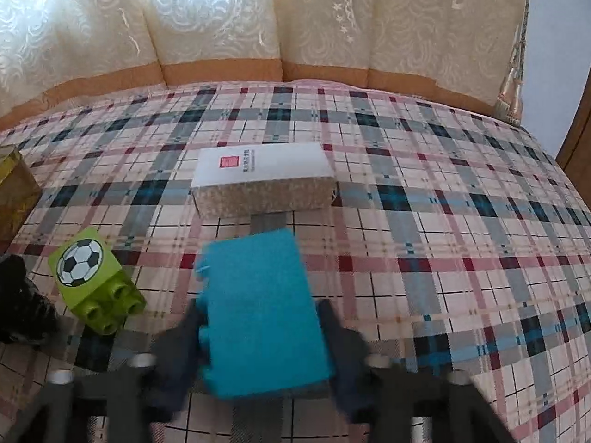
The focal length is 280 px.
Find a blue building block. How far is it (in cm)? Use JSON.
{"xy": [263, 341], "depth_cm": 8.9}
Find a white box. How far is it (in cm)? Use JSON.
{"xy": [261, 178], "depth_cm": 15.0}
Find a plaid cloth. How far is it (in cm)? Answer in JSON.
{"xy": [456, 246], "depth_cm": 14.9}
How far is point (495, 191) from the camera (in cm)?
18.1
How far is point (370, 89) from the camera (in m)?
0.289
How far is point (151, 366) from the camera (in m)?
0.071
